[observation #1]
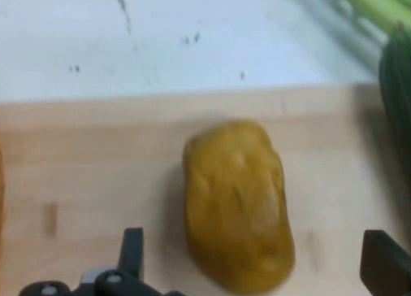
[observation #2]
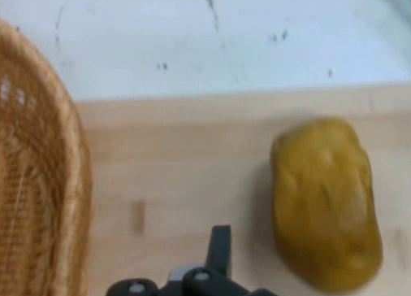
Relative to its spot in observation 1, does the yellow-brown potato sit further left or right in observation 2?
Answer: right
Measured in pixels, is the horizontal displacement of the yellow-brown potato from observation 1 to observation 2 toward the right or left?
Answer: right
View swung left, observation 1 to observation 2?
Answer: yes
